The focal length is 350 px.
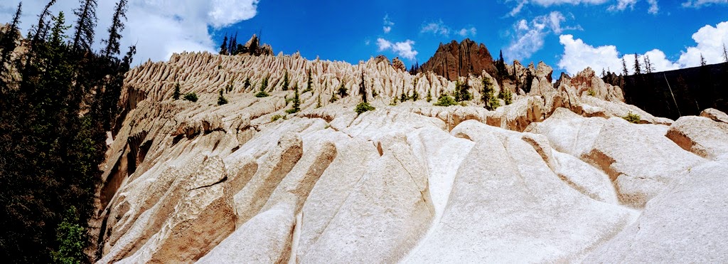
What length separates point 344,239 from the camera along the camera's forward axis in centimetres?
1247

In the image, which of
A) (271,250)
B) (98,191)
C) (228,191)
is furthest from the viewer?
(98,191)

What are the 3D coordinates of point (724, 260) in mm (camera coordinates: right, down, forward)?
(7183, 2553, 6938)

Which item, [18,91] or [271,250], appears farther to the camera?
[18,91]

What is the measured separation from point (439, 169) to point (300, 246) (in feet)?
26.5

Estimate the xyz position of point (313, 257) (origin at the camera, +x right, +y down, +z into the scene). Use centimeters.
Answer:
(-179, 446, 1239)

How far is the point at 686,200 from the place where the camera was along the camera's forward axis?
9.72 meters

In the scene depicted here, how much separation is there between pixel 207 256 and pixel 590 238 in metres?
13.6

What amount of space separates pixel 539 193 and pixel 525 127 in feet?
57.5

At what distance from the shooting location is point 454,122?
3722 centimetres

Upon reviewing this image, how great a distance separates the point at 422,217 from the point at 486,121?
22.8 m

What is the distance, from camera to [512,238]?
11.7m

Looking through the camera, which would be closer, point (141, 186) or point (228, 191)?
point (228, 191)

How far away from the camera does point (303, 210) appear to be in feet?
52.3

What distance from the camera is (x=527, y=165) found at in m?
15.3

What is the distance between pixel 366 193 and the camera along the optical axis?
14.1m

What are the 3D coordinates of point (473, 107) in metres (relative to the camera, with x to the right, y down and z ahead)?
(11.88, -2.62, 37.62)

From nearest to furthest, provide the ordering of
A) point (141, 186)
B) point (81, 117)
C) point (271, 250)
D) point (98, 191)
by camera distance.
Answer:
point (271, 250) → point (141, 186) → point (98, 191) → point (81, 117)

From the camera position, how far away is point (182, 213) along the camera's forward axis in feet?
46.2

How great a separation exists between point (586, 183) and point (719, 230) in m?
7.85

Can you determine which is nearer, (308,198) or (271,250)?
(271,250)

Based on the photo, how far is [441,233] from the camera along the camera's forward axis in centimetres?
1301

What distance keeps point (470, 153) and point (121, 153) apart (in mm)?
51526
